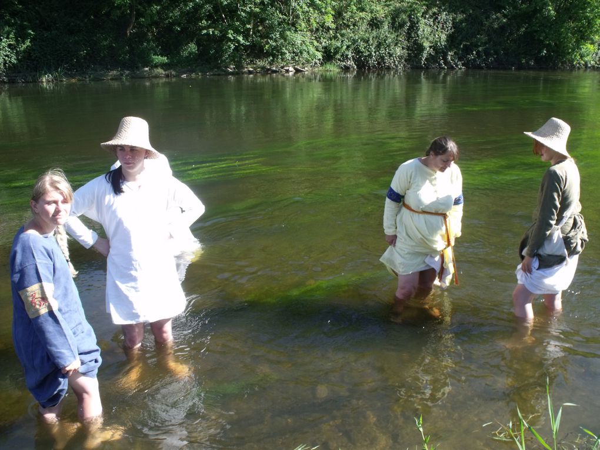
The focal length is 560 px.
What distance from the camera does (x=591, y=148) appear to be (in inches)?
451

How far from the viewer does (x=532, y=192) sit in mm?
8641

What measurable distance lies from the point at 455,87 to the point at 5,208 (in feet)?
67.6

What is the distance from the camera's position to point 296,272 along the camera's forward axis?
619 cm

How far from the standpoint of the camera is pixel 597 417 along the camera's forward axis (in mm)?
3662

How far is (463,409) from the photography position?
3812 millimetres

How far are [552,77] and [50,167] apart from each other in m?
27.4

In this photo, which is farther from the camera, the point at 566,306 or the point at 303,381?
the point at 566,306

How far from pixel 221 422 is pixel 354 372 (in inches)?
43.0

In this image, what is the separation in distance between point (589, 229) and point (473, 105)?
12269 mm

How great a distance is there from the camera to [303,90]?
24109mm

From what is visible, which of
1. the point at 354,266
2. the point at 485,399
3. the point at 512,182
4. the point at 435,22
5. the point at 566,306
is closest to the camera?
the point at 485,399

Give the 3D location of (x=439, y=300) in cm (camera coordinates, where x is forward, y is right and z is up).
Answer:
(536, 133, -72)

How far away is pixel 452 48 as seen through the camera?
126ft

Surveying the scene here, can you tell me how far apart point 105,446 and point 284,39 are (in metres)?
33.0

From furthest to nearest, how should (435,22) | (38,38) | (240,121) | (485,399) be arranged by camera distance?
(435,22) → (38,38) → (240,121) → (485,399)

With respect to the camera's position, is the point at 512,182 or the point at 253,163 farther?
the point at 253,163

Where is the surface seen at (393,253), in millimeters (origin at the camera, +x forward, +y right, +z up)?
(4883, 811, -246)

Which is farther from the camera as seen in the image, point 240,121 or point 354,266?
point 240,121

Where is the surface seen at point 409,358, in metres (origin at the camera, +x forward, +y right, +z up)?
(4.45, 0.86, -1.06)

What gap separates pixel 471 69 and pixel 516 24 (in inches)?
210

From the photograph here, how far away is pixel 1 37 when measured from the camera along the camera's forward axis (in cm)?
2870

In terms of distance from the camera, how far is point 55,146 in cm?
1292
